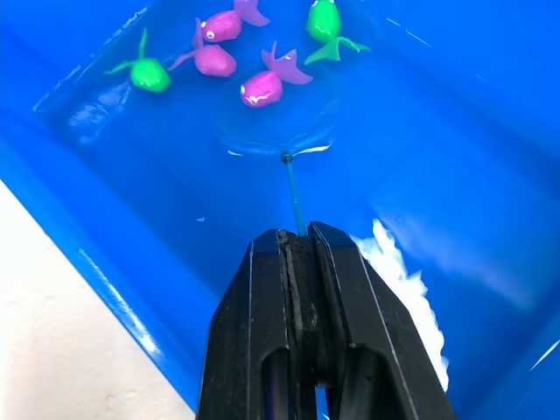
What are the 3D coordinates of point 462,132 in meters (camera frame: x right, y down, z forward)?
(0.095, -0.038, 0.176)

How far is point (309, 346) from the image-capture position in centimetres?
6.1

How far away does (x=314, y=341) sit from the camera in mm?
61

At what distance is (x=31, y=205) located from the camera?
0.361ft

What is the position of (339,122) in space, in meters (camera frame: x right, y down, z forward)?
(0.031, -0.044, 0.181)

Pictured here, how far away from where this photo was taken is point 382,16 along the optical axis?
0.19m

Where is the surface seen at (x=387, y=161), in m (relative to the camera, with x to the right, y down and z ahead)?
(0.055, -0.023, 0.175)

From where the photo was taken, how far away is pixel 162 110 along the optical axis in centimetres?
19.1

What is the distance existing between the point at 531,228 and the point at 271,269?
0.504 feet

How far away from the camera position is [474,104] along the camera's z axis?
177 mm

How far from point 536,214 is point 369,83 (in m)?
0.11

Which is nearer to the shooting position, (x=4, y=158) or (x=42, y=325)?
(x=4, y=158)

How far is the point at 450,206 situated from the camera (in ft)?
0.55

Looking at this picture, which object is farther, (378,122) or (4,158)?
(378,122)

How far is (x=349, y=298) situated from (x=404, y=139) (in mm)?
137

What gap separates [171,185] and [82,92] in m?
0.08

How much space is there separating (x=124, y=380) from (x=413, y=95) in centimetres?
21.8

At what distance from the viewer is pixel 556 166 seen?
0.17 meters

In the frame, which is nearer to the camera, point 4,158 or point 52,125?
point 4,158

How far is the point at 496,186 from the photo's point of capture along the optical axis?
16.7 centimetres

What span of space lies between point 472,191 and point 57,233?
0.583 ft
